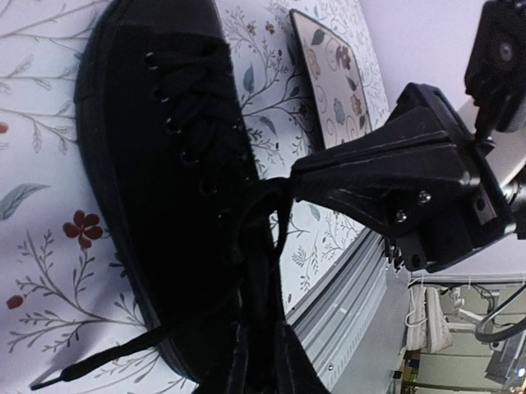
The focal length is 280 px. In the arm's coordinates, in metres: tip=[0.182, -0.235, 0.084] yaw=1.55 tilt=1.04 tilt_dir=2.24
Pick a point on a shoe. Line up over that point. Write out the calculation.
Shoe: pixel (185, 204)
Where the gripper would land: (261, 334)
Gap right in the image ≈ -0.005 m
Gap up in the image ≈ 0.050 m
Image right, in the arm's axes = (cos(yaw), sin(yaw)) = (cos(1.55), sin(1.55)) = (0.021, 1.000)
Image up, in the arm's axes = (-sin(yaw), cos(yaw)) = (-1.000, 0.021)
Move = gap right × image right + gap up × image up = -0.005 × (0.021, 1.000) + 0.050 × (-1.000, 0.021) = (-0.050, -0.004) m
Goal = tip + move = (0.182, -0.235) + (-0.050, -0.004) = (0.132, -0.239) m
Length of the move = √((-0.050)² + (-0.004)²) = 0.050 m
Already lined up (within 0.02 m)? 0.050 ≥ 0.02, so no
